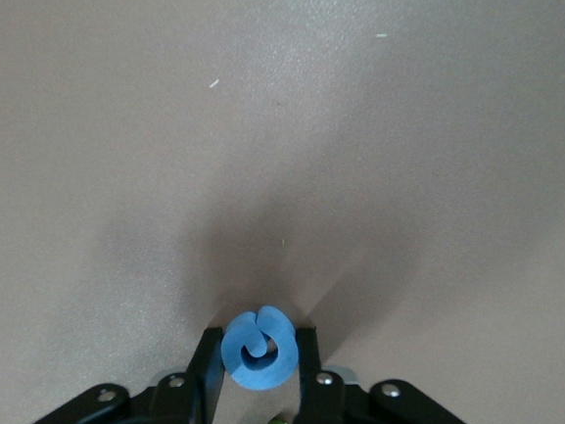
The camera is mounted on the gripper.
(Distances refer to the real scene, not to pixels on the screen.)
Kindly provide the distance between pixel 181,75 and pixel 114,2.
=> approx. 36 mm
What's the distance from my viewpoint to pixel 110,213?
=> approx. 150 mm
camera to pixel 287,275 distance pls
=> approx. 153 mm
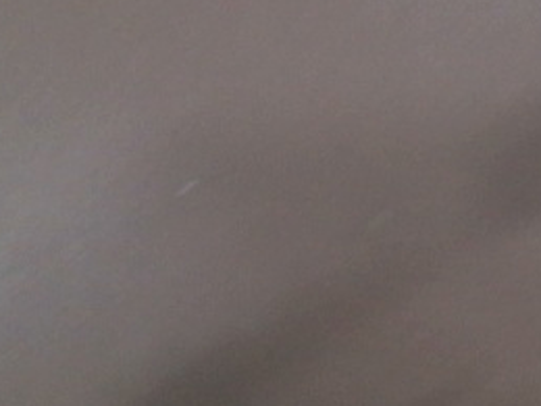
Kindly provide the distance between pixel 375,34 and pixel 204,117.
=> approx. 61 mm
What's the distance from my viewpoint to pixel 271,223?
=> approx. 268 mm
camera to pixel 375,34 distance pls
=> approx. 247 mm
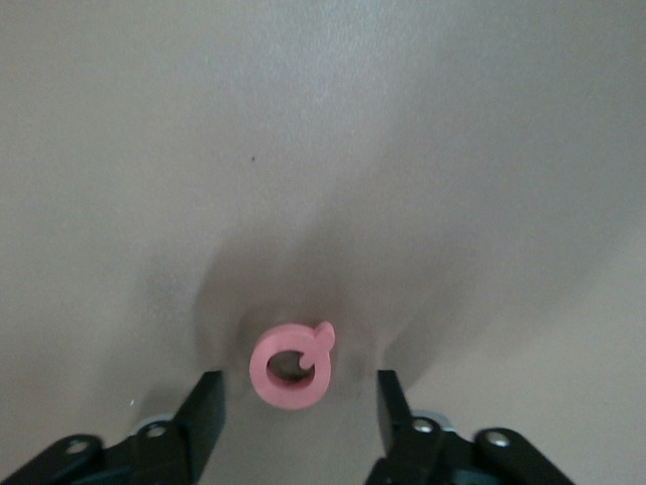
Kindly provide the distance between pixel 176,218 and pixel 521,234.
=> approx. 133 mm
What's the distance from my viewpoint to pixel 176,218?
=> approx. 149 mm
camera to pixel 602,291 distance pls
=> approx. 154 mm
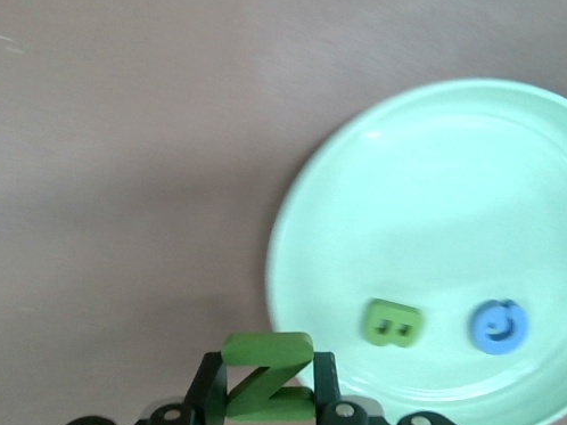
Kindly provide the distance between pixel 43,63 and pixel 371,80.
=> approx. 167 mm
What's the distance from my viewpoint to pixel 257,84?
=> approx. 227 mm
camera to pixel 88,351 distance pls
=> approx. 258 mm
